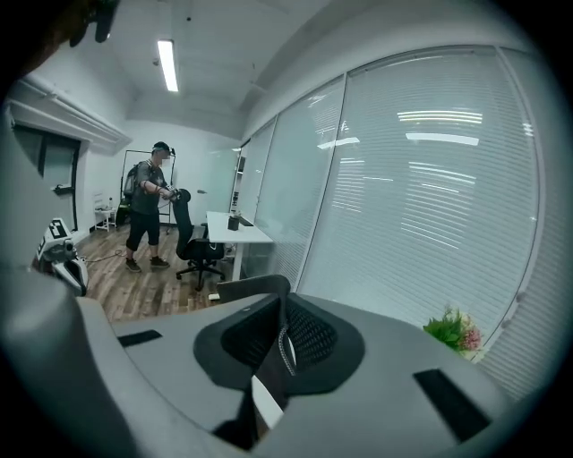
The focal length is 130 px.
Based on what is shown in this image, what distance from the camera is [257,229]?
1.707 meters

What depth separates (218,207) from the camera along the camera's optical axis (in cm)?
365.0

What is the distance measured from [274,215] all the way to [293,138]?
0.887m

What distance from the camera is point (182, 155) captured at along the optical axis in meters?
2.763

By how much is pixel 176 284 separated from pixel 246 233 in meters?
1.219

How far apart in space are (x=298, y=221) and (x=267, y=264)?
2.322ft

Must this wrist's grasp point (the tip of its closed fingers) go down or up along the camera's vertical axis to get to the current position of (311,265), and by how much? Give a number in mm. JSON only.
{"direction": "down", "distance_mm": 238}

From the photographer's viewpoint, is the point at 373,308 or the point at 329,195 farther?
the point at 329,195

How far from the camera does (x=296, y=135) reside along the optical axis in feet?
4.205

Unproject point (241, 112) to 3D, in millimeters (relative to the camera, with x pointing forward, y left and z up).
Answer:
(3357, 1414, 3586)

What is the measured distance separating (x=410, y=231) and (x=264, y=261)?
4.765ft

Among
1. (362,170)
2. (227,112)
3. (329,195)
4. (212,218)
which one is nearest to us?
(362,170)

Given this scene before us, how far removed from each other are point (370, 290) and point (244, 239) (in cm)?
111.1

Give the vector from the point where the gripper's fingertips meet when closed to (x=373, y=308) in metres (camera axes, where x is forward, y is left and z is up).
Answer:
(0.475, -0.468, -0.377)

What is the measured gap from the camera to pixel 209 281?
171.5 cm

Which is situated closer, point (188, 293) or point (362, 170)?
point (362, 170)

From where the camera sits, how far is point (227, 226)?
4.819ft

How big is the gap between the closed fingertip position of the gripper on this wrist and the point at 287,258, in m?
1.141

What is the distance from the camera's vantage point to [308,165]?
109.3 cm

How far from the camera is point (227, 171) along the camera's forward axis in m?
3.598

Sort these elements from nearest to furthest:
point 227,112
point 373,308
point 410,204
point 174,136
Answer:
point 410,204 → point 373,308 → point 174,136 → point 227,112

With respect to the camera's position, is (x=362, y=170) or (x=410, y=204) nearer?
(x=410, y=204)

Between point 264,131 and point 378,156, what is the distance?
7.087 ft

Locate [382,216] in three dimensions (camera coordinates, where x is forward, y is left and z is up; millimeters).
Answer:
(609, -492, 57)

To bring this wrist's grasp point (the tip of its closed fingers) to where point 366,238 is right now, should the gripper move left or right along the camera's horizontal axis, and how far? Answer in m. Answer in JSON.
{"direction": "right", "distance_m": 0.443}

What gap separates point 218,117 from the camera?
302.3cm

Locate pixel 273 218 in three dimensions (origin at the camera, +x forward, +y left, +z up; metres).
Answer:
(1.504, 0.147, 0.093)
